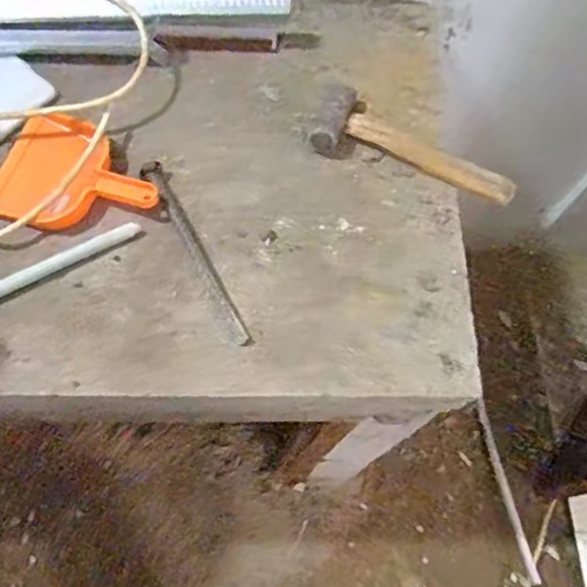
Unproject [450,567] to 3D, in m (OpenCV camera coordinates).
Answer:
(0.322, 0.570, 1.243)

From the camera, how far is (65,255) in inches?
27.05

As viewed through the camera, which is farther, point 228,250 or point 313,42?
point 313,42

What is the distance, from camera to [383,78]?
855mm

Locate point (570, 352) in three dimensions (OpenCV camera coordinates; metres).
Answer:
(0.618, 0.140, 1.449)

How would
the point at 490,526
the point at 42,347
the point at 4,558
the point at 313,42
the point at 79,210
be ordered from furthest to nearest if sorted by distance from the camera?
1. the point at 490,526
2. the point at 4,558
3. the point at 313,42
4. the point at 79,210
5. the point at 42,347

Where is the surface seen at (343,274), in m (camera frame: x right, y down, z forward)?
(0.055, -0.020, 0.717)

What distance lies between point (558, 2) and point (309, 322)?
0.639m

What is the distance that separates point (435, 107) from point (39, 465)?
3.385 feet

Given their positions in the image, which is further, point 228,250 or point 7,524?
point 7,524

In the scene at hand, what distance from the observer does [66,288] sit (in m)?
0.673

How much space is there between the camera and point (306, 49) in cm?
86.5

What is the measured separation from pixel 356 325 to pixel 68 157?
1.385 feet

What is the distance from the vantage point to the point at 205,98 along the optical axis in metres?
0.806

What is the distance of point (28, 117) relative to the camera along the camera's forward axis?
743 millimetres

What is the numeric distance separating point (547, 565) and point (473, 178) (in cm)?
90.2

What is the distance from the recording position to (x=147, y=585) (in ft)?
3.872

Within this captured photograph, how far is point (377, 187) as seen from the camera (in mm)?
783

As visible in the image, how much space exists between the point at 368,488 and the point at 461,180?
2.403 ft

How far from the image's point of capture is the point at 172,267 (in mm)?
699

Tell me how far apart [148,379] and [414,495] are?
835 mm

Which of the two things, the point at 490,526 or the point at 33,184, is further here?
the point at 490,526

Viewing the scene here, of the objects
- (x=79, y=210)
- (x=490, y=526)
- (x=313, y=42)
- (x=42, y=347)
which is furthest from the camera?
(x=490, y=526)
